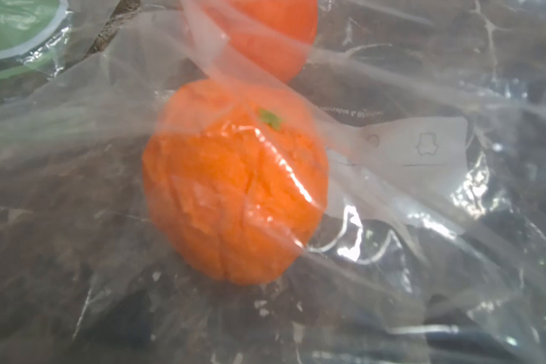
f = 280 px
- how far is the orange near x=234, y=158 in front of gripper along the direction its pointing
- Close to 23 millimeters.
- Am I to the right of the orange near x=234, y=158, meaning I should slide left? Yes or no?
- yes
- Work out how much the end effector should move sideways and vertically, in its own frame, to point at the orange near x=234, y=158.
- Move 18 millimeters to the left and 42 millimeters up.
